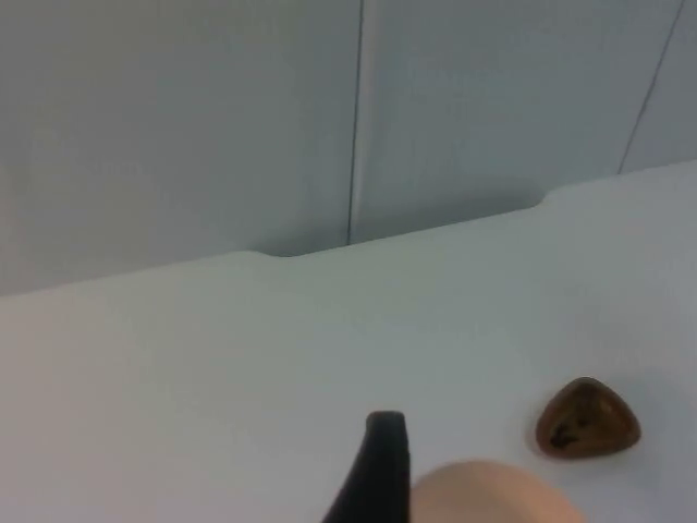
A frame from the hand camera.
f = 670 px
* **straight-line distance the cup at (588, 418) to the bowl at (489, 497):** 14.6 centimetres.
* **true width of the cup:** 8.4 centimetres.
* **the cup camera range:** 58.3 centimetres.
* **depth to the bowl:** 48.8 centimetres.
